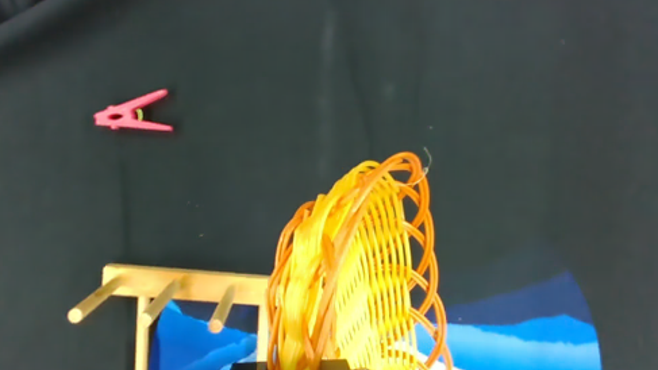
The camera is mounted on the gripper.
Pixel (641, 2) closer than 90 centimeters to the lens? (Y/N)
Y
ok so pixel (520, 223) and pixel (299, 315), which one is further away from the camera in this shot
pixel (520, 223)
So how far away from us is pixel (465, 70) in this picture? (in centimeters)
47.2
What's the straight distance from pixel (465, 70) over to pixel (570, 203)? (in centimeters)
13.0
